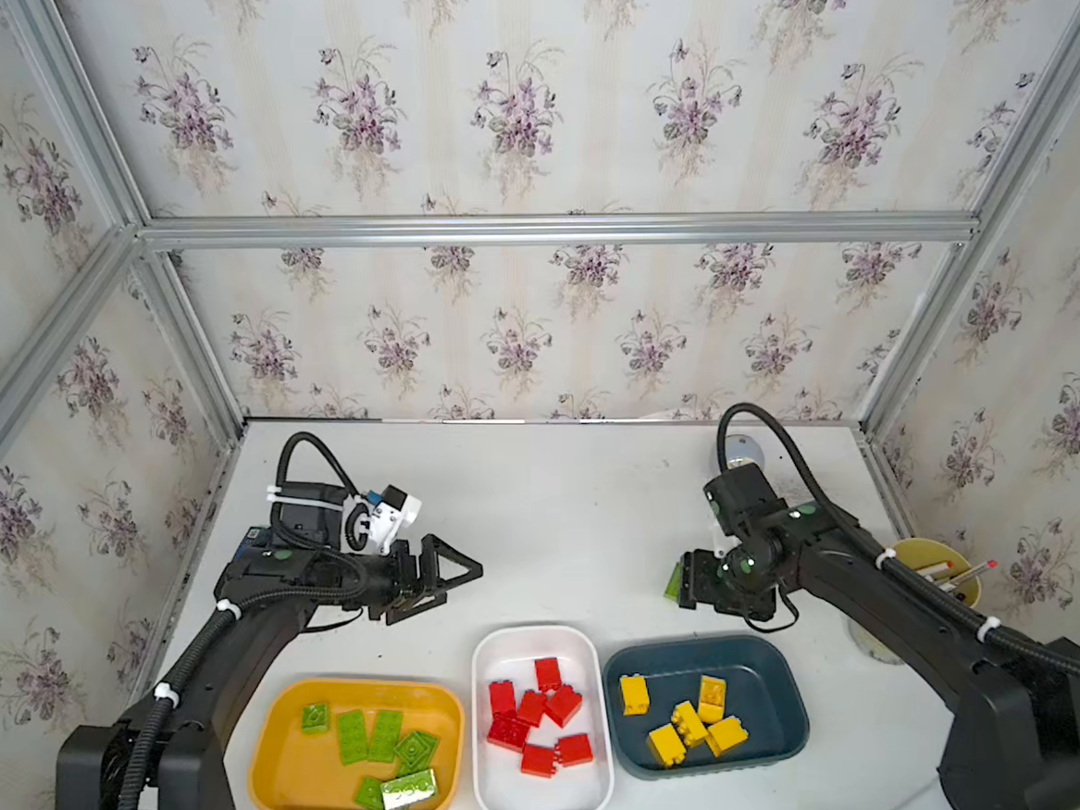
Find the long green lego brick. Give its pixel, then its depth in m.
(353, 726), 0.866 m
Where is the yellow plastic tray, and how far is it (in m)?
(297, 774), 0.833 m
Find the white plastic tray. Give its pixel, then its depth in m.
(542, 691), 0.899 m
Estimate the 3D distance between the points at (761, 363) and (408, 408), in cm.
64.9
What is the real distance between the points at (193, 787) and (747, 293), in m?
1.036
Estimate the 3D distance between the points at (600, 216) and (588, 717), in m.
0.725
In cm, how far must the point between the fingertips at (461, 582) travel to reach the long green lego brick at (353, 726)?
24.8
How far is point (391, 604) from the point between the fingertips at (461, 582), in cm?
10.5
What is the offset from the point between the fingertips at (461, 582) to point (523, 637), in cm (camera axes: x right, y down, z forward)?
7.2, 8.6, 9.7
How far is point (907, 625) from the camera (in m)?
0.517
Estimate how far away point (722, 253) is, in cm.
107.0
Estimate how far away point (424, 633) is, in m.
0.973
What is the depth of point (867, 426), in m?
1.281
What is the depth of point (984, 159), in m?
0.937
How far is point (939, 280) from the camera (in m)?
1.062
